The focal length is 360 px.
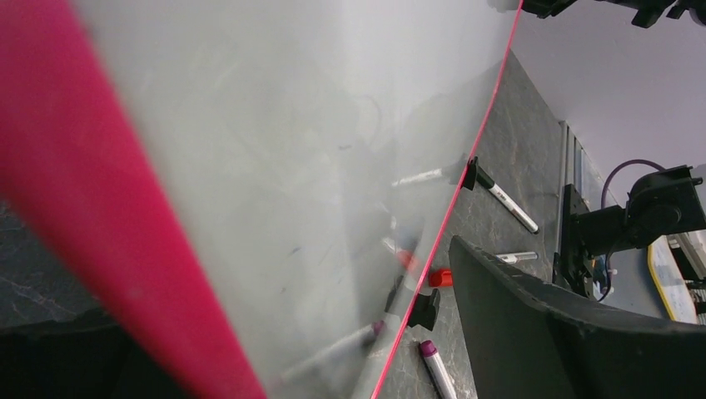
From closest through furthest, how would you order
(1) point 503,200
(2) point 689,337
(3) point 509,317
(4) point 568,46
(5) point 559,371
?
1. (2) point 689,337
2. (5) point 559,371
3. (3) point 509,317
4. (1) point 503,200
5. (4) point 568,46

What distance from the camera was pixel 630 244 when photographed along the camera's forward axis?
470mm

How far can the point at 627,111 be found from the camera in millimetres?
671

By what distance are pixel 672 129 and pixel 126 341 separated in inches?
34.45

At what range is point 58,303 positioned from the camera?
0.441ft

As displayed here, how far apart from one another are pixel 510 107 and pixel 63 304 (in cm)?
55.5

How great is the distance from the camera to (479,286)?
0.110 metres

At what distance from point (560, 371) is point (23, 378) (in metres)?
0.084

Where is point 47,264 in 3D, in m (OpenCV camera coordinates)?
(-0.119, 0.024, 0.136)

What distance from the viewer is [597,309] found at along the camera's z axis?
8.0 cm

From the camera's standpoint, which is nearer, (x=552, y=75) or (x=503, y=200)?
(x=503, y=200)

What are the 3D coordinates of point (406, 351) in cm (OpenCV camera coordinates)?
(3.2, 10.1, 24.2)

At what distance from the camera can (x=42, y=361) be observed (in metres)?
0.050

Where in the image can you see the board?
(291, 150)

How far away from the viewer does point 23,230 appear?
13.5 cm

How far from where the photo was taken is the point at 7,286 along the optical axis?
12.7 centimetres

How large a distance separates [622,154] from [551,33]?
0.295 meters
